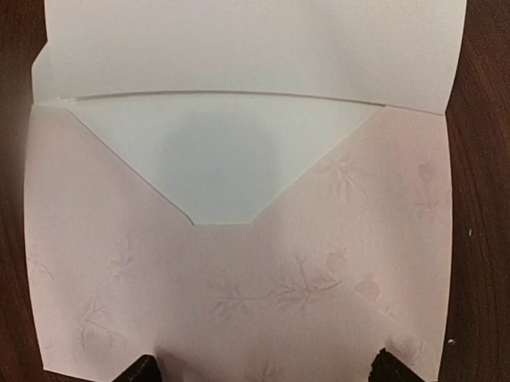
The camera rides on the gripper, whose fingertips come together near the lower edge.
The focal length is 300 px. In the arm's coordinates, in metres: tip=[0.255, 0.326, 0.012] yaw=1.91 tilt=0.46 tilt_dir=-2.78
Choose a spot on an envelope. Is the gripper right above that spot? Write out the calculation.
Envelope: at (237, 180)
Where the gripper would land: (265, 373)
Error right in the picture ≈ -0.008 m
Error up in the picture ≈ 0.064 m
Picture right, in the arm's axes = (cos(yaw), sin(yaw)) = (cos(1.91), sin(1.91)) = (-0.333, 0.943)
Picture up, in the arm's axes = (-sin(yaw), cos(yaw)) = (-0.943, -0.333)
Move = error right · picture right + error up · picture up = -0.008 · (-0.333, 0.943) + 0.064 · (-0.943, -0.333) = (-0.058, -0.029) m
Target = tip + move = (0.255, 0.326) + (-0.058, -0.029) = (0.197, 0.297) m
Length of the move = √((-0.058)² + (-0.029)²) = 0.065 m
Lined up (within 0.02 m)? 0.065 ≥ 0.02, so no
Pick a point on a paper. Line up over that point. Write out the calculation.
Paper: at (280, 305)
Where the gripper would land: (265, 373)
Error right in the picture ≈ 0.005 m
Error up in the picture ≈ 0.025 m
Picture right, in the arm's axes = (cos(yaw), sin(yaw)) = (cos(1.91), sin(1.91)) = (-0.333, 0.943)
Picture up, in the arm's axes = (-sin(yaw), cos(yaw)) = (-0.943, -0.333)
Move = error right · picture right + error up · picture up = 0.005 · (-0.333, 0.943) + 0.025 · (-0.943, -0.333) = (-0.025, -0.004) m
Target = tip + move = (0.255, 0.326) + (-0.025, -0.004) = (0.230, 0.322) m
Length of the move = √((-0.025)² + (-0.004)²) = 0.025 m
Lined up before moving (within 0.02 m)? 0.025 ≥ 0.02, so no
